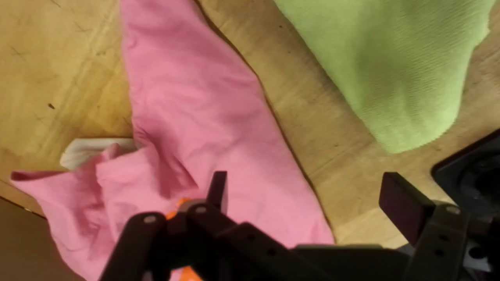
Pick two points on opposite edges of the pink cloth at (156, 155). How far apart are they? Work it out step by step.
Physical size ≈ 20.7 cm
Endpoints: (43, 212), (266, 102)
Size in the image = √((266 − 43)² + (212 − 102)²) = 249 px
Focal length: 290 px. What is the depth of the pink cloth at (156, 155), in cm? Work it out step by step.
Distance from the camera = focal length × physical size / size in the image = 290 × 20.7 / 249 = 24.1 cm
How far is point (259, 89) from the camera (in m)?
0.24
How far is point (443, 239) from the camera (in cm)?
9.1
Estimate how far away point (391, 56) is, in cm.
20.5
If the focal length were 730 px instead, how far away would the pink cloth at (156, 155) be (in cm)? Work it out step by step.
Distance from the camera = focal length × physical size / size in the image = 730 × 20.7 / 249 = 60.7 cm
